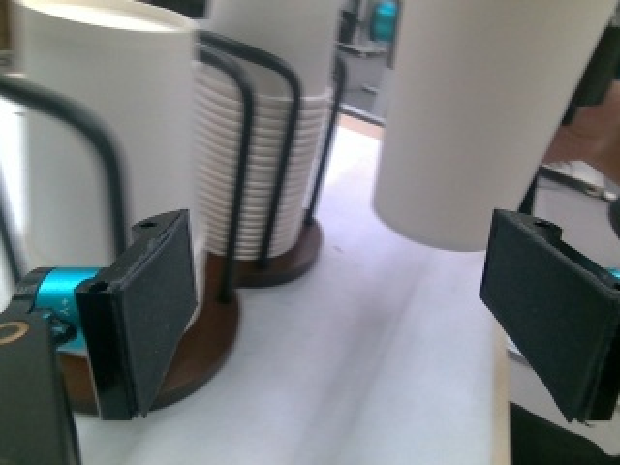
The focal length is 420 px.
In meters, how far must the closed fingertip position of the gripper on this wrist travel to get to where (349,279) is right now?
0.17

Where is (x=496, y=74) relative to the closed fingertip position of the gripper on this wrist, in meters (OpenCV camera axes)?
(0.047, -0.053, 0.012)

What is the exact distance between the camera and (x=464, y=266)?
0.33 meters

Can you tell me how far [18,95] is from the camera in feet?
0.34

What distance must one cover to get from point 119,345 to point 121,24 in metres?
0.10

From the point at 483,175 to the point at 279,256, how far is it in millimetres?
145

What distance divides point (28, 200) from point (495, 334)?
0.861 ft

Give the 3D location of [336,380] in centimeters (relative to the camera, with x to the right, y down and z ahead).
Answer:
(1.3, 7.3, 20.7)

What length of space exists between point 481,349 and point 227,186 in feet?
0.58

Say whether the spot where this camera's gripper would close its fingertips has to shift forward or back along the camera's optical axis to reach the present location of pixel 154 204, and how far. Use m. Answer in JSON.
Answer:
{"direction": "forward", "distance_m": 0.036}

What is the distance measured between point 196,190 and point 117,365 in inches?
4.35

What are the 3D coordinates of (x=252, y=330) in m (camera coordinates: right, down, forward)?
(-0.030, 0.052, 0.221)

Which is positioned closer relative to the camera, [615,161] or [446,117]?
[446,117]

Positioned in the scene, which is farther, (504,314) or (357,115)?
(357,115)

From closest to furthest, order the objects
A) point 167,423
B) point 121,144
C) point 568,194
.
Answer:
point 121,144
point 167,423
point 568,194

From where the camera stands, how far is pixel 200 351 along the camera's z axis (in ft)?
0.62

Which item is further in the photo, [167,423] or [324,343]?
[324,343]

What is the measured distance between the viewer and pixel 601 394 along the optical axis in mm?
74

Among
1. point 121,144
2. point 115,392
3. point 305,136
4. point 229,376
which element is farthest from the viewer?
point 305,136

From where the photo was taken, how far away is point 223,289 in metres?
0.21

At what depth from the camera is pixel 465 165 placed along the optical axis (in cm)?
14.0

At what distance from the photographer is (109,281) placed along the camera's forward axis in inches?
2.75

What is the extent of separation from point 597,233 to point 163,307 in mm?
2405

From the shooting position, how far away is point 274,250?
0.25 m

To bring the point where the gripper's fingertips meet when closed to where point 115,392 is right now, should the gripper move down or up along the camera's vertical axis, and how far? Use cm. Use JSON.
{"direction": "down", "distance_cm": 2.2}

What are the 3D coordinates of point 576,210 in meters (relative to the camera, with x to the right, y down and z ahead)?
(1.406, -0.118, 2.236)

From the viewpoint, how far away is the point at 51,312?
7.5 cm
